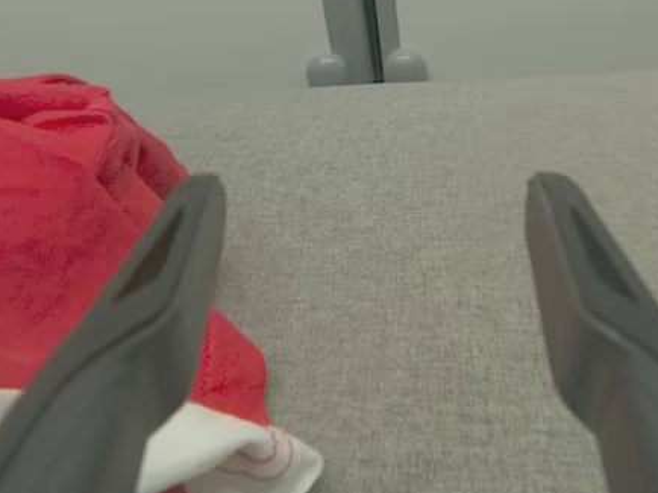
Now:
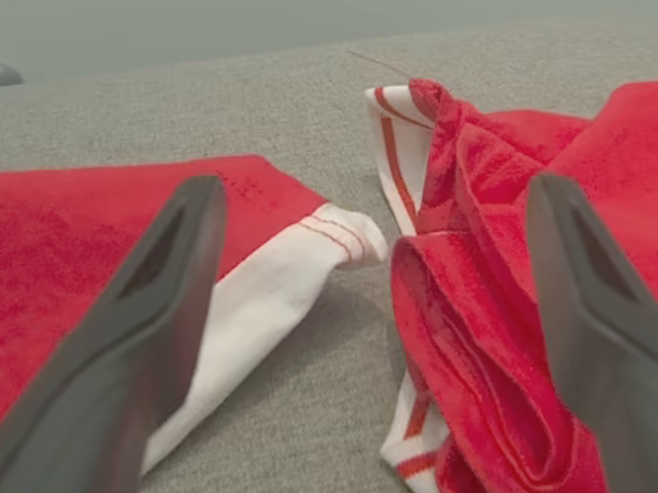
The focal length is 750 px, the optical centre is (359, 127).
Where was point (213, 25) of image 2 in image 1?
[625, 27]
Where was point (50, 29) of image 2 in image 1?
[463, 21]
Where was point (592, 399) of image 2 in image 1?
on the gripper
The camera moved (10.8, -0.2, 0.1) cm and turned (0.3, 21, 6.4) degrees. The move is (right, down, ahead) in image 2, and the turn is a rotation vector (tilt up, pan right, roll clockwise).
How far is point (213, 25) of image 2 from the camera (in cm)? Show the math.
Match in image 1: (625, 27)
Lens distortion: small
With the camera's turn undone = (625, 27) rotated by (-0.3, -21, -6.4) degrees = (329, 24)
Shift in x = 329 - 213 = 116 px
Pixels from centre = 329 - 359 = -30 px
Depth = (focal length × move right - pixels from centre × move ahead) / shift = (750 × 10.8 - (-30) × 0.1) / 116 = (8100 - (-3)) / 116 = 8103 / 116 = 69.9 cm
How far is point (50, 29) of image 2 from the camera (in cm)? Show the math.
Match in image 1: (463, 21)
Lens distortion: small
With the camera's turn undone = (463, 21) rotated by (-0.3, -21, -6.4) degrees = (172, 28)
Shift in x = 172 - 50 = 122 px
Pixels from centre = 172 - 359 = -187 px
Depth = (focal length × move right - pixels from centre × move ahead) / shift = (750 × 10.8 - (-187) × 0.1) / 122 = (8100 - (-18.7)) / 122 = 8118.7 / 122 = 66.5 cm
